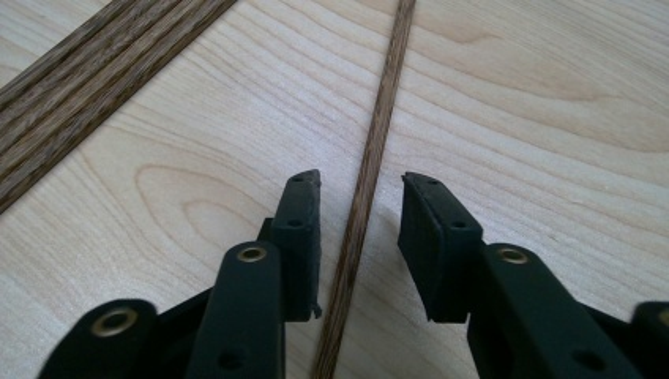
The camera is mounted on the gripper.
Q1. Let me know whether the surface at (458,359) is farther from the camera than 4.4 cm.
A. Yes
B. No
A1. A. Yes

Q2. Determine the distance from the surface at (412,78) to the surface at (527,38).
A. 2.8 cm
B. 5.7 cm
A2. B. 5.7 cm

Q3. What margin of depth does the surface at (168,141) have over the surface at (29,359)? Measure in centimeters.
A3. 2.6 cm

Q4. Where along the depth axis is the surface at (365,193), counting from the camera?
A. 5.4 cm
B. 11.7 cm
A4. B. 11.7 cm

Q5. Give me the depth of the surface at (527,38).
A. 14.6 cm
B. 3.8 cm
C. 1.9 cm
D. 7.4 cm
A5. A. 14.6 cm

